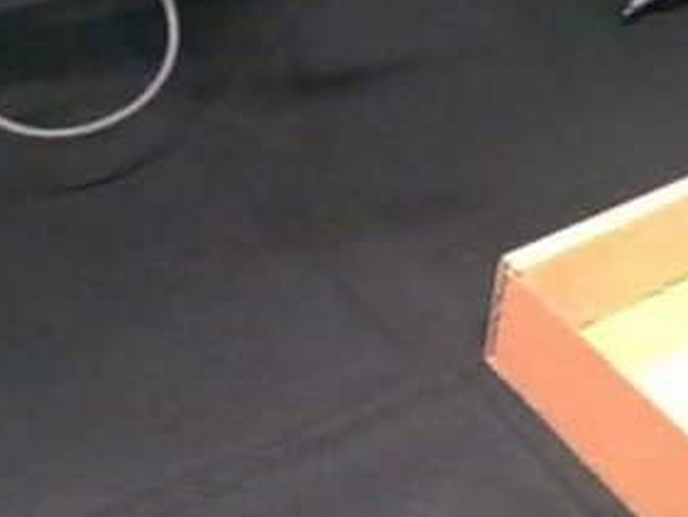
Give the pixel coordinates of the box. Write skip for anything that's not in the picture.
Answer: (674, 241)
